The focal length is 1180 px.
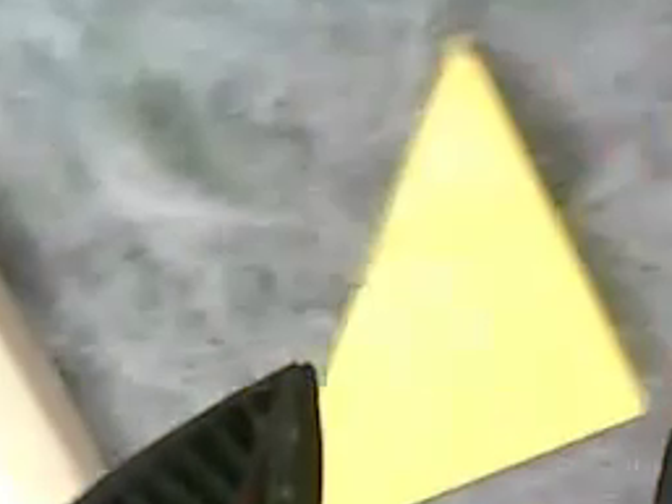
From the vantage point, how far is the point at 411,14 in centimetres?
16.5

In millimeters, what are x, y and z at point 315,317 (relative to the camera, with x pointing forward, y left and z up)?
(190, 3, -11)

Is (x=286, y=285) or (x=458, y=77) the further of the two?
(x=286, y=285)

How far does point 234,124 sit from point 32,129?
3.0 cm

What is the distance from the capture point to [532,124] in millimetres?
171

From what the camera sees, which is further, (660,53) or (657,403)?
(657,403)

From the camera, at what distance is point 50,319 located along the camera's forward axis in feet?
0.64

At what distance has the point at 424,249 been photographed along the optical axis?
174 mm

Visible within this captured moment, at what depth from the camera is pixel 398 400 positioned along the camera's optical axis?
18.8cm

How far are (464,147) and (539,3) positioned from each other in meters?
0.02

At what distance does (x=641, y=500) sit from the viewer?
0.20m

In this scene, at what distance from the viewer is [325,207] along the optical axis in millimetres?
181

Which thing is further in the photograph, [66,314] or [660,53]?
[66,314]

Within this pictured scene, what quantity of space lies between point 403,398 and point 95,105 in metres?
0.07

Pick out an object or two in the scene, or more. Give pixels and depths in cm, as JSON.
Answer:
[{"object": "yellow triangle", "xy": [469, 301], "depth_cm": 17.8}]

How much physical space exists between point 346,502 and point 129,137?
2.82 inches

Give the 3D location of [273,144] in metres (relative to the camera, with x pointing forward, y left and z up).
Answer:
(0.176, 0.009, 0.016)

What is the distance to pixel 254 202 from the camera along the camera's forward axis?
0.595ft
